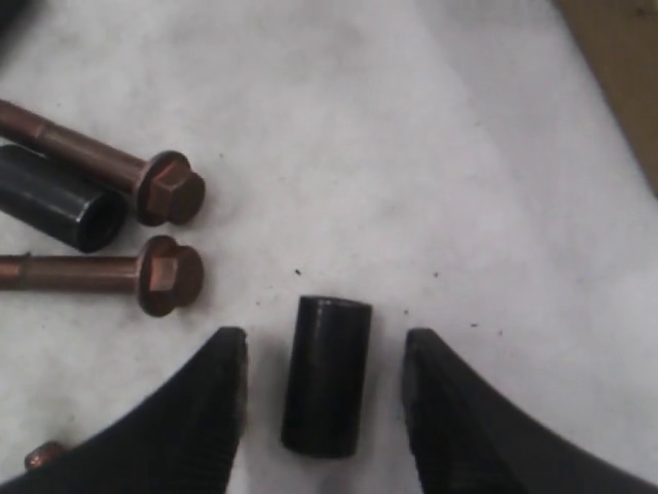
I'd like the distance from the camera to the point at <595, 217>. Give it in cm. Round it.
Approximately 13 centimeters.
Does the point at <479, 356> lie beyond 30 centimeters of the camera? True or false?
False.
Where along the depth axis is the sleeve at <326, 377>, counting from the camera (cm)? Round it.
Roughly 12 centimeters.
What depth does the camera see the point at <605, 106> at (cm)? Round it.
Maybe 13 centimeters.
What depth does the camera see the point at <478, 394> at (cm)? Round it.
That's 9 centimeters.
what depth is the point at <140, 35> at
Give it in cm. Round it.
Its depth is about 15 centimeters.
